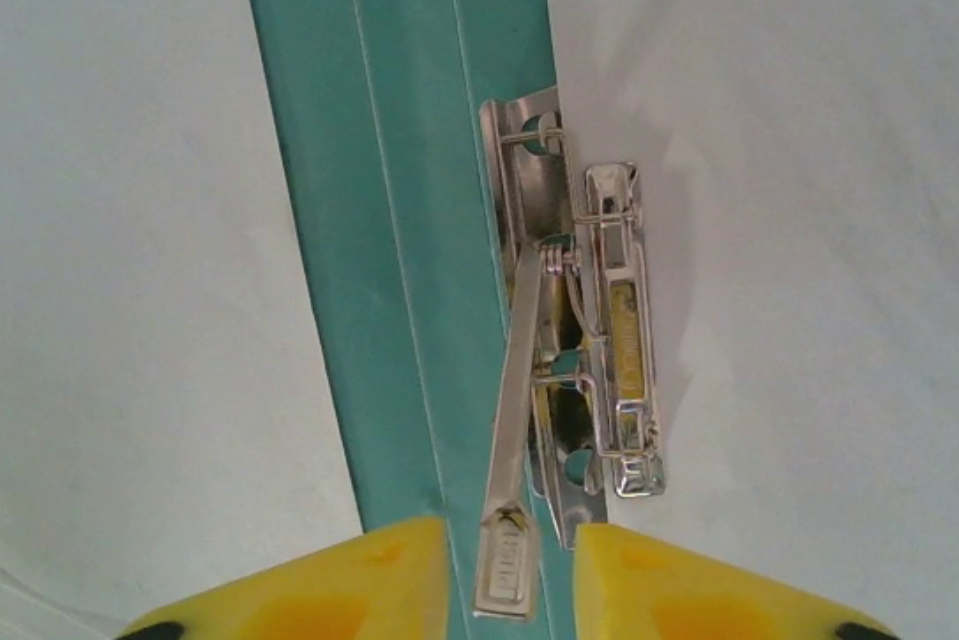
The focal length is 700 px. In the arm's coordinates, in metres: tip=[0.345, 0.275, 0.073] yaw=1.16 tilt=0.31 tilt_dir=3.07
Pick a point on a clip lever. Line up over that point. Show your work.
Clip lever: at (520, 370)
Going straight down, the gripper lands at: (516, 536)
Gap right in the picture ≈ -0.002 m
Gap up in the picture ≈ 0.019 m
Picture right, in the arm's axes = (cos(yaw), sin(yaw)) = (cos(1.16), sin(1.16)) = (0.399, 0.917)
Picture up, in the arm's axes = (-sin(yaw), cos(yaw)) = (-0.917, 0.399)
Move = gap right * picture right + gap up * picture up = -0.002 * (0.399, 0.917) + 0.019 * (-0.917, 0.399) = (-0.018, 0.006) m
New position = tip + move = (0.345, 0.275) + (-0.018, 0.006) = (0.327, 0.281) m
Length of the move = sqrt((-0.018)^2 + 0.006^2) = 0.019 m
Lined up to begin with (within 0.02 m)? 0.019 < 0.02, so yes
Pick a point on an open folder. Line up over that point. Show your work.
Open folder: at (368, 122)
Going straight down, the gripper lands at: (516, 536)
Gap right in the picture ≈ -0.036 m
Gap up in the picture ≈ 0.063 m
Picture right, in the arm's axes = (cos(yaw), sin(yaw)) = (cos(1.16), sin(1.16)) = (0.399, 0.917)
Picture up, in the arm's axes = (-sin(yaw), cos(yaw)) = (-0.917, 0.399)
Move = gap right * picture right + gap up * picture up = -0.036 * (0.399, 0.917) + 0.063 * (-0.917, 0.399) = (-0.072, -0.008) m
New position = tip + move = (0.345, 0.275) + (-0.072, -0.008) = (0.273, 0.267) m
Length of the move = sqrt((-0.072)^2 + (-0.008)^2) = 0.072 m
Lined up to begin with (within 0.02 m)? 0.072 >= 0.02, so no
